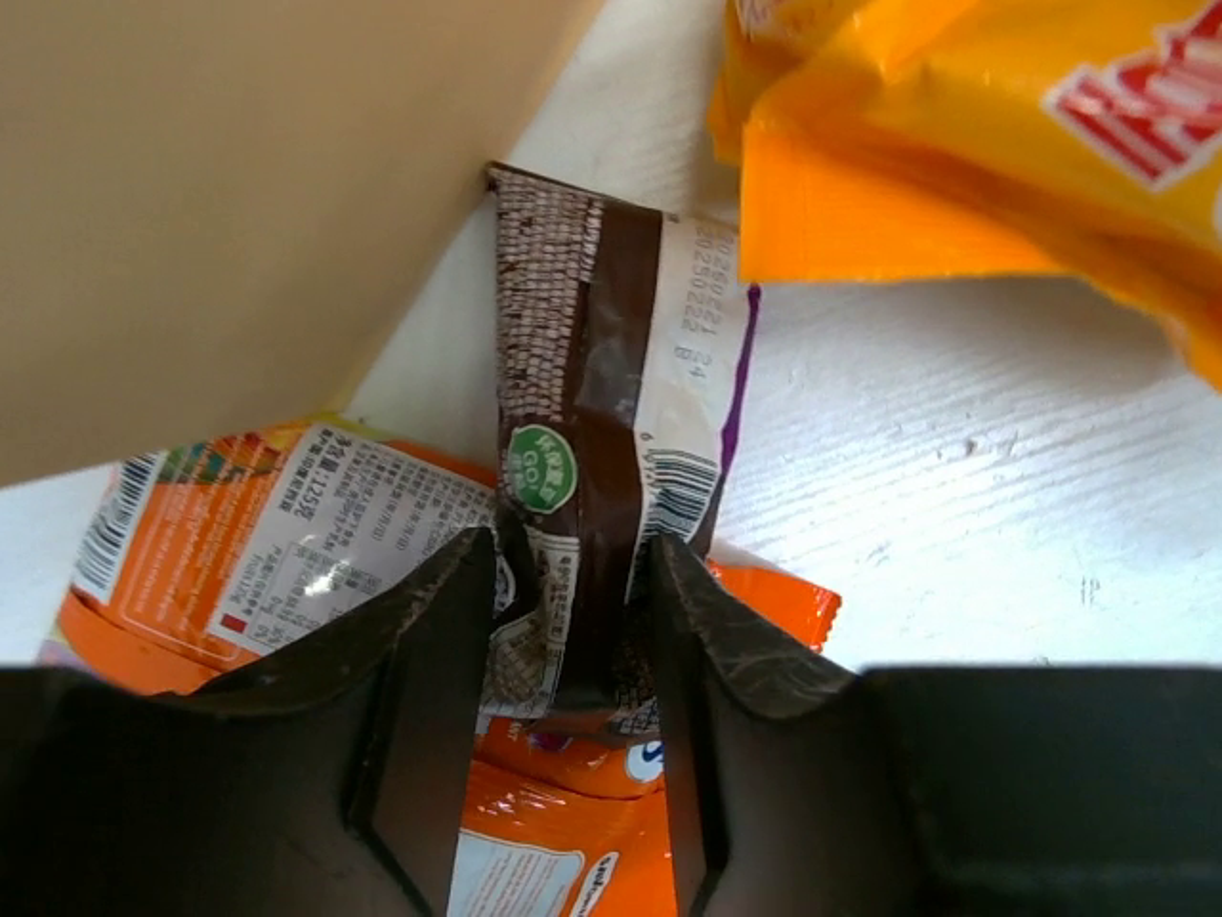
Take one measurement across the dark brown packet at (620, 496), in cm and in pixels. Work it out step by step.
True span ≈ 10.4 cm
Edges: (619, 736), (623, 203)
Apparent span = sqrt((623 - 619)^2 + (736 - 203)^2) = 533 px
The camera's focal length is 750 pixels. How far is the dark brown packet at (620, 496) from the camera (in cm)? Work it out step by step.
Distance = focal length * true span / apparent span = 750 * 10.4 / 533 = 14.6 cm
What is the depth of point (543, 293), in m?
0.138
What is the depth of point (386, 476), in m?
0.154
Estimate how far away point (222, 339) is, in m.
0.101
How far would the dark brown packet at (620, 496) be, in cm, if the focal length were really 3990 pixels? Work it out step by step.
Distance = focal length * true span / apparent span = 3990 * 10.4 / 533 = 77.9 cm
